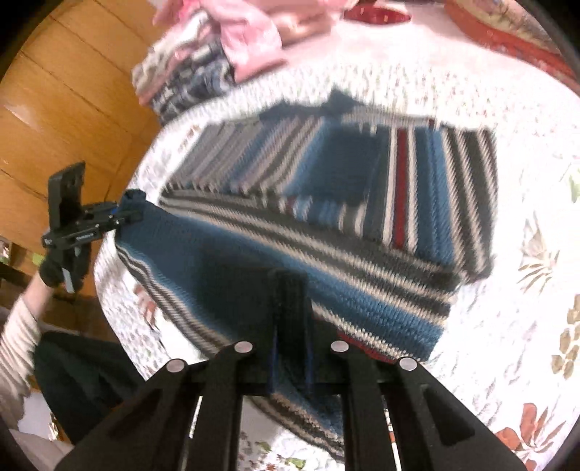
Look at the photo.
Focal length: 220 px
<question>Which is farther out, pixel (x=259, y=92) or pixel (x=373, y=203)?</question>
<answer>Looks like pixel (x=259, y=92).</answer>
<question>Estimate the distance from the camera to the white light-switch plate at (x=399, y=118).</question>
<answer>I'd need a view that shows the white light-switch plate, and this one doesn't.</answer>
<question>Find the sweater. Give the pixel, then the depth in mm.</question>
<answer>(x=416, y=195), 190 millimeters</answer>
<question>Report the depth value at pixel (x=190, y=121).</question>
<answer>That's 544 millimeters.</answer>
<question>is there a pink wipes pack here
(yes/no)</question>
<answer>no</answer>
